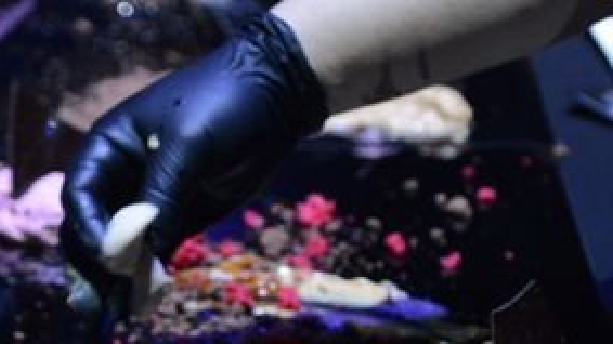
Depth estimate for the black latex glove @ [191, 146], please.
Close to 1.80 metres.

